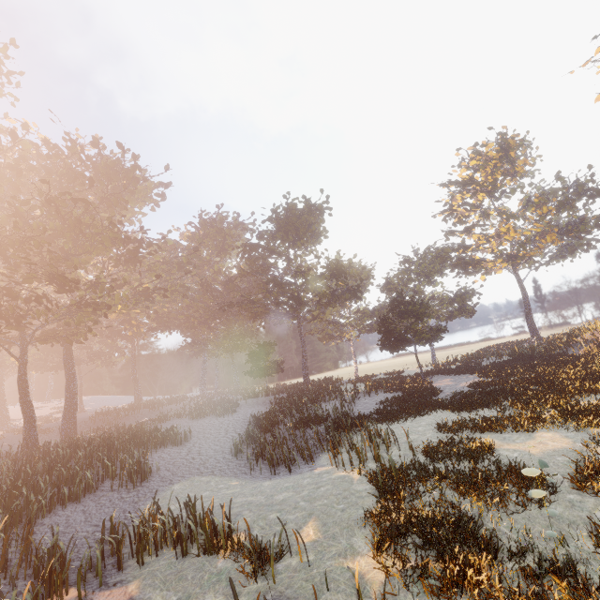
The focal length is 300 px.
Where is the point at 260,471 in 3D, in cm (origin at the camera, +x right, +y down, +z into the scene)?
(-217, 932, 1634)

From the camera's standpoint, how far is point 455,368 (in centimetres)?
3234

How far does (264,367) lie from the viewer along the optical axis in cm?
4766

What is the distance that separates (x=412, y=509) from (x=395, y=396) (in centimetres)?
1608

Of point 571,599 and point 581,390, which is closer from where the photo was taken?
point 571,599

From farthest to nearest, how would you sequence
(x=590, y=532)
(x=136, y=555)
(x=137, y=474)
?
(x=137, y=474) → (x=136, y=555) → (x=590, y=532)

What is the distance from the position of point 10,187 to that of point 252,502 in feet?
107

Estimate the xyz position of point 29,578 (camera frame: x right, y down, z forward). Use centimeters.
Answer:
(-800, 825, 888)

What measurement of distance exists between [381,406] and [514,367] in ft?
44.4

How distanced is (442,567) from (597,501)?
16.6 ft

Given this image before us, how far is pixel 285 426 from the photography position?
2178 centimetres

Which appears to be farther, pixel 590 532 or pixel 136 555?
pixel 136 555

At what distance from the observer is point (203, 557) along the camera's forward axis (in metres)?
8.52

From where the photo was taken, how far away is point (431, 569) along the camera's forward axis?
6527 millimetres

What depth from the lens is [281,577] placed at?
7160 mm

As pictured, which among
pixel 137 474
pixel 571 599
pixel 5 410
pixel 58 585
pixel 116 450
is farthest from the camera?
pixel 5 410

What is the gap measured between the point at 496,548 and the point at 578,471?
16.7ft

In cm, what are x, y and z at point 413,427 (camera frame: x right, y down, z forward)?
(627, 699, 1652)

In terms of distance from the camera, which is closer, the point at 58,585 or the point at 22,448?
the point at 58,585

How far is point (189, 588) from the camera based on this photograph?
7383 mm

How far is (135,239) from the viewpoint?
1241 inches

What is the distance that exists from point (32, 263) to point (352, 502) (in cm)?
2263

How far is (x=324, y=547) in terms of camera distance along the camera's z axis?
7.90 meters
